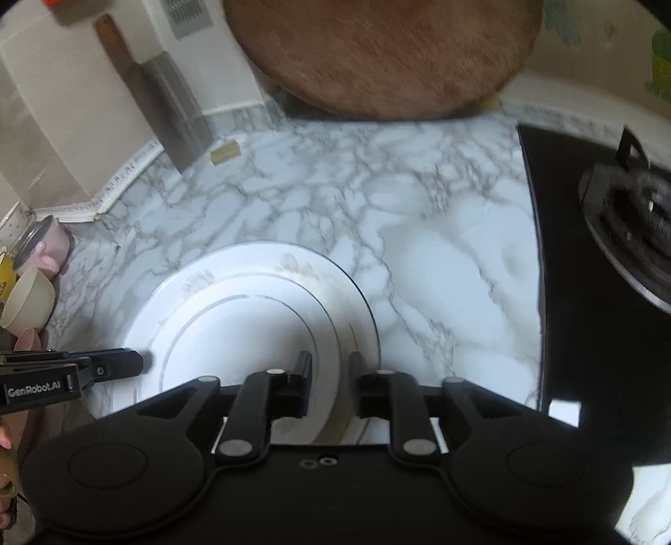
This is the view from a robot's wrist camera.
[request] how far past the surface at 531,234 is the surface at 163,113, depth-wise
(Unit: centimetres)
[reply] 14.1 centimeters
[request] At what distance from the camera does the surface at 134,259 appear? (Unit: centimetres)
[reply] 34.0 centimeters
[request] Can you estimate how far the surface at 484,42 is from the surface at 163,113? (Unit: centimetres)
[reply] 45.3 centimeters
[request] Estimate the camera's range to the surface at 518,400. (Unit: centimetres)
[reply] 16.5 centimeters
